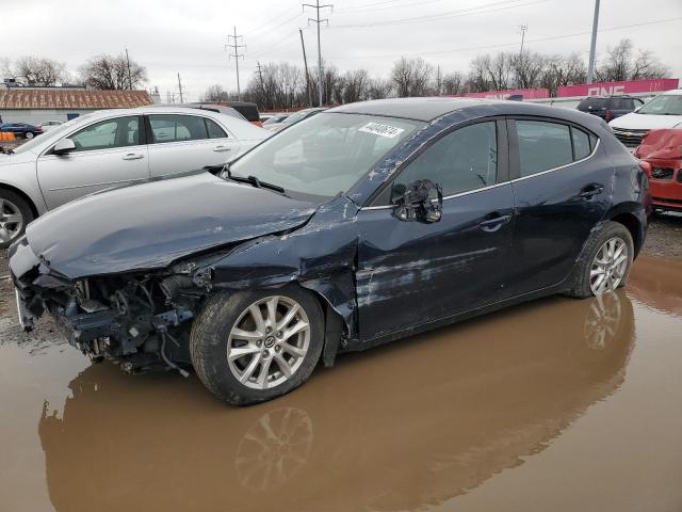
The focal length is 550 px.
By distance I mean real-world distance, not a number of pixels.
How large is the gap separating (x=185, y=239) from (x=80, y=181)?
446 centimetres

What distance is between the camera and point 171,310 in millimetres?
2785

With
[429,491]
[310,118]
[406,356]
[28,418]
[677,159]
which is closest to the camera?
[429,491]

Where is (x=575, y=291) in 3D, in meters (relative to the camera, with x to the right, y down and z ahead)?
(1.91, 0.29, 4.45)

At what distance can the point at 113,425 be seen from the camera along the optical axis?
9.41ft

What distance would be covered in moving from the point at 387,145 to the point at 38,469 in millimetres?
2539

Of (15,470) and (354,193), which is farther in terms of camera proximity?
(354,193)

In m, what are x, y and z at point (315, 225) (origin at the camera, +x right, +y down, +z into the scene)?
(-0.14, -0.17, 2.99)

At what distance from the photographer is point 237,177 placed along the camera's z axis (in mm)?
3779

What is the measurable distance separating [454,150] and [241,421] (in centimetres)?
209

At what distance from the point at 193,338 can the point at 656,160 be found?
653 centimetres

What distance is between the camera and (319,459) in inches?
102

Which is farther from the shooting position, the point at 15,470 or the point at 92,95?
the point at 92,95

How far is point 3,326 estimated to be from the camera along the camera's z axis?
4.11 m

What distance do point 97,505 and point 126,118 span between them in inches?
220

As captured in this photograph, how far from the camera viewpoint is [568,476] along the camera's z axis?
2467mm

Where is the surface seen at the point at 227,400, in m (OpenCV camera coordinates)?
(-0.61, 0.77, 2.92)

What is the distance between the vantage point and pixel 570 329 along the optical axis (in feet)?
13.2

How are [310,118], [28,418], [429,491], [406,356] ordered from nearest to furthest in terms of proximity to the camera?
[429,491] < [28,418] < [406,356] < [310,118]

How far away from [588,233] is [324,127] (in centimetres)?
218

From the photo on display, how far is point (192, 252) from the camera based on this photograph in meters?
2.70

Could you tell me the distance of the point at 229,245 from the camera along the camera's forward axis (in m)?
2.78

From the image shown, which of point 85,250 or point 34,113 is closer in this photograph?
point 85,250
